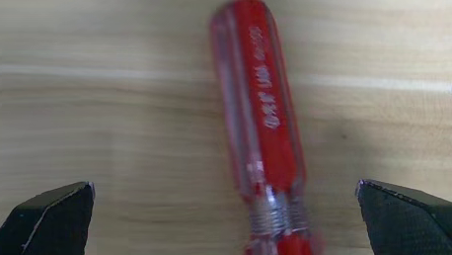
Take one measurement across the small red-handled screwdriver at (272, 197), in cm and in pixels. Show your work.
Real size ≈ 1.8 cm
Edges: (244, 202), (303, 192)
Apparent size = √((303 - 244)² + (202 - 192)²) = 60 px
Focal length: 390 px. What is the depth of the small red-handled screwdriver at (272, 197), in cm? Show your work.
Depth = focal length × real size / apparent size = 390 × 1.8 / 60 = 11.7 cm
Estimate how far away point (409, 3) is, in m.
0.15
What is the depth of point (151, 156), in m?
0.13
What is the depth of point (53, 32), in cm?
13.8
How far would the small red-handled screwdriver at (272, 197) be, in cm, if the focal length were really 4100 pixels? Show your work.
Depth = focal length × real size / apparent size = 4100 × 1.8 / 60 = 123.0 cm
